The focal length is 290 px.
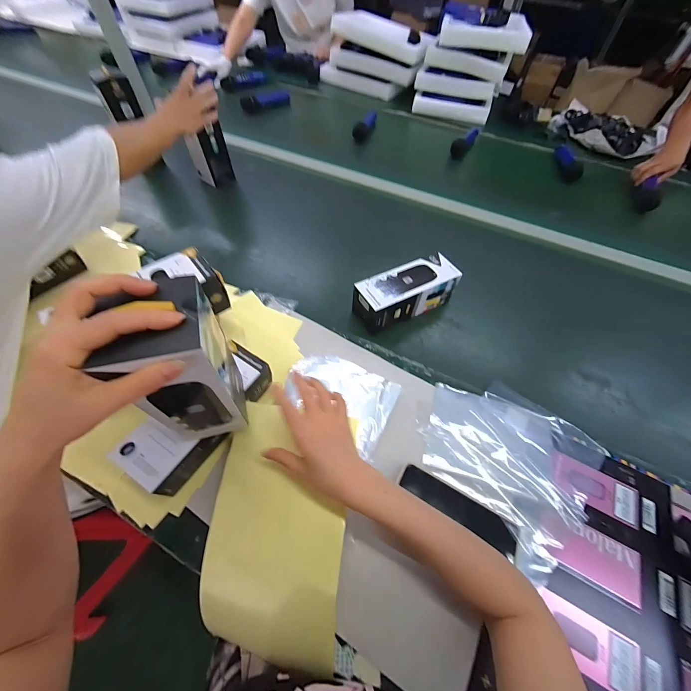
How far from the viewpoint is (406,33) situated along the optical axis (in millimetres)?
1173

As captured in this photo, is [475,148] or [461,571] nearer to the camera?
[461,571]

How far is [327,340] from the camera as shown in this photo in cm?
54.2

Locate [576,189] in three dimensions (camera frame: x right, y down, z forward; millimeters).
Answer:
(766, -519, 967)

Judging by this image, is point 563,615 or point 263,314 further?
point 263,314

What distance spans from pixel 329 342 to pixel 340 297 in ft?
0.380

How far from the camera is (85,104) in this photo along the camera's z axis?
1.236 meters

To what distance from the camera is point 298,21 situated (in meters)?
1.421

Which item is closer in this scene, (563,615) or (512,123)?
(563,615)

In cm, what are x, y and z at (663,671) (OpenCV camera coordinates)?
(34.6, 35.5, 31.6)

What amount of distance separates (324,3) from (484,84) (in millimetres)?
951

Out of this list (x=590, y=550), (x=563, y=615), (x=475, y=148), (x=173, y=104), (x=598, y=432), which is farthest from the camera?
(x=475, y=148)

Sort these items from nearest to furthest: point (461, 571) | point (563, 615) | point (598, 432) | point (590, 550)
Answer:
point (461, 571) < point (563, 615) < point (590, 550) < point (598, 432)

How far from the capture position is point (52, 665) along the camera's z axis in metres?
0.242

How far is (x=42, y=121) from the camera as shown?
1149 millimetres

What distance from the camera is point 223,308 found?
45.1 centimetres

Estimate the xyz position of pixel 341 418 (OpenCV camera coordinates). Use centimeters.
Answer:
(-0.4, 8.7, 34.9)

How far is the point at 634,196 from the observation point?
87.5 cm

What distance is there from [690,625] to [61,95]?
2199mm

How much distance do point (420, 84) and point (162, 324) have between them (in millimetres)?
1457

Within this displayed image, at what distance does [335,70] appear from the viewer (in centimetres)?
130.1

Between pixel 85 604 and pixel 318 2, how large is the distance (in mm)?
2482

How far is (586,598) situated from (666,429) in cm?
31.6
